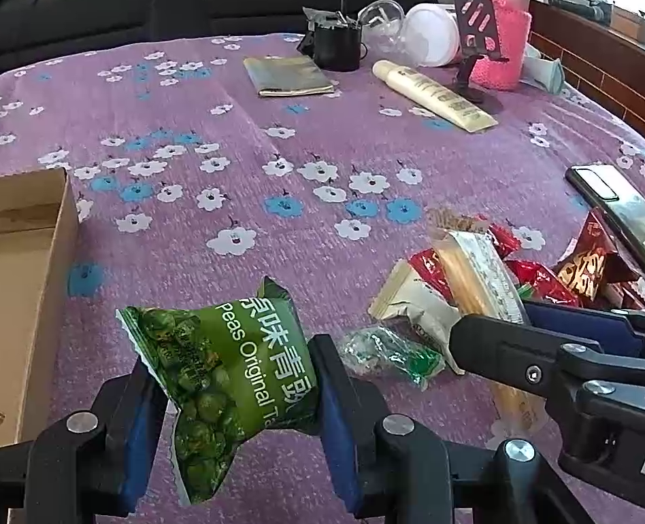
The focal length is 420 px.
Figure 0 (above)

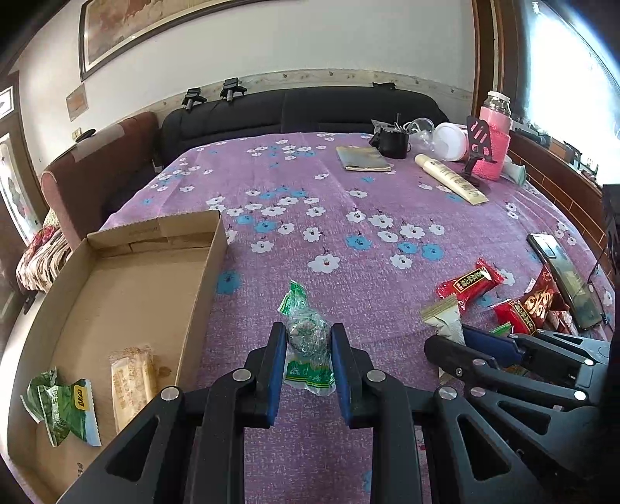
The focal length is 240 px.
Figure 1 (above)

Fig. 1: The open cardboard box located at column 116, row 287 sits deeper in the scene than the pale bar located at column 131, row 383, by 3.0 inches.
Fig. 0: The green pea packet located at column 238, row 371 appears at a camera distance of 3.7 inches.
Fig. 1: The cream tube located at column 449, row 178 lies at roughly 11.9 inches from the camera.
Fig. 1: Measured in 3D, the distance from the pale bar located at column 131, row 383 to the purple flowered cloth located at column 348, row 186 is 12.7 inches.
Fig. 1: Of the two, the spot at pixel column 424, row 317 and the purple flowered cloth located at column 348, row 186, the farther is the purple flowered cloth located at column 348, row 186.
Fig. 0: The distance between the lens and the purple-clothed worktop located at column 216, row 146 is 11.9 inches.
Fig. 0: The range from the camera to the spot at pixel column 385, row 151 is 12.3 inches.
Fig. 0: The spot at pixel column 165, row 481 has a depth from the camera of 5.2 inches.
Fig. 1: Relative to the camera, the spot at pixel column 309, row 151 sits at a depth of 16.8 inches.
